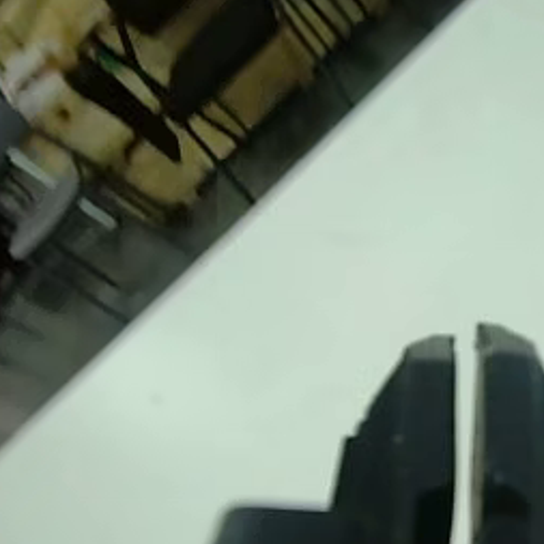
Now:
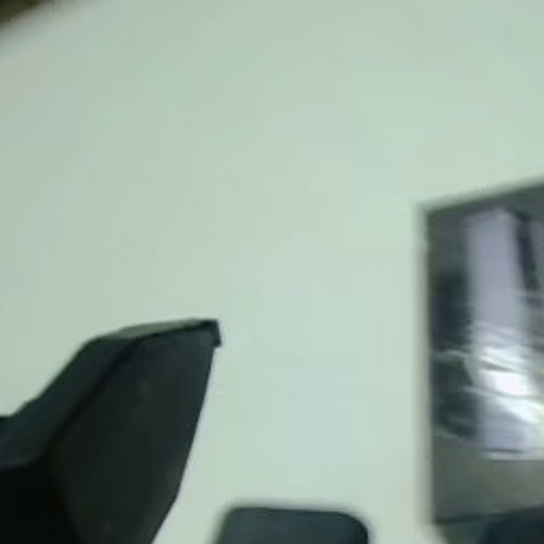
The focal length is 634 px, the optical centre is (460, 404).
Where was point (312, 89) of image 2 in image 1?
out of view
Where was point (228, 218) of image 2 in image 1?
out of view
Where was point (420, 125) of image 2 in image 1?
out of view
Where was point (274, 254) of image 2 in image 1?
out of view
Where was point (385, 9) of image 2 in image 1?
out of view
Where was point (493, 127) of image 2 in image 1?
out of view
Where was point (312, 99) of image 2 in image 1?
out of view
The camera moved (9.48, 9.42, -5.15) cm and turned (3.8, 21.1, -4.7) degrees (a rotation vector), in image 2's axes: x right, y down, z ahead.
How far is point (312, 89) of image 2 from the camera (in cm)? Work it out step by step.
In image 1: out of view, so can't triangulate
Depth ≈ 31.4 cm
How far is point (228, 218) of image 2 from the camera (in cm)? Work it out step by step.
In image 1: out of view, so can't triangulate
Depth ≈ 27.4 cm
